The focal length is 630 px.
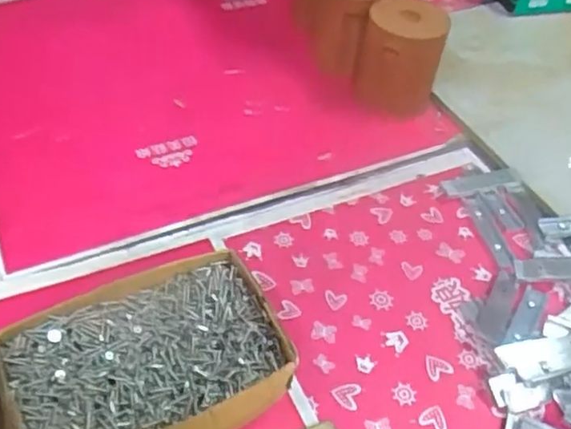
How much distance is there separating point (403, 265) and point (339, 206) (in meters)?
0.082

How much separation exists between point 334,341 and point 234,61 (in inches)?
14.51

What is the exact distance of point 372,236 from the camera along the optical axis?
0.545 metres

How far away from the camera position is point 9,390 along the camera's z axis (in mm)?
372

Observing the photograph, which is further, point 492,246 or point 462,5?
point 462,5

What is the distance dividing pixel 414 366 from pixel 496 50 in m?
0.418

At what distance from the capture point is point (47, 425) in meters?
0.364

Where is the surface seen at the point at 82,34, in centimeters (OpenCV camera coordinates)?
(-23.3, -20.7, 71.6)

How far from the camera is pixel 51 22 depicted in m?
0.722

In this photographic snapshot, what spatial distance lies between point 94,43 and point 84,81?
49 mm

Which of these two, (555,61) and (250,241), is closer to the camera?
(250,241)

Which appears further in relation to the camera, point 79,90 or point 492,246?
point 79,90

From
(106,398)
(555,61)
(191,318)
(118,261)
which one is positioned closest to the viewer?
(106,398)

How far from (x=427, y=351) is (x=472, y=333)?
3.9cm

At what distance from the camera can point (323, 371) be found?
0.457m

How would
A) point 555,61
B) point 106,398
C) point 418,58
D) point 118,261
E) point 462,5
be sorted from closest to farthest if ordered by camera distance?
point 106,398 < point 118,261 < point 418,58 < point 555,61 < point 462,5

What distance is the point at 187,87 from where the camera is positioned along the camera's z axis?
2.176ft

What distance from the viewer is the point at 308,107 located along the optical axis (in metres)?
0.655

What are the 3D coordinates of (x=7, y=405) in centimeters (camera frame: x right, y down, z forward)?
(-16.1, 11.1, 36.6)

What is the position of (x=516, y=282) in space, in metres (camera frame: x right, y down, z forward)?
(0.184, 0.054, 0.511)

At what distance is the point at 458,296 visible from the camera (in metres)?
0.507

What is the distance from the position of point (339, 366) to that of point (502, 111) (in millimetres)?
336

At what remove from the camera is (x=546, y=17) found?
2.474 feet
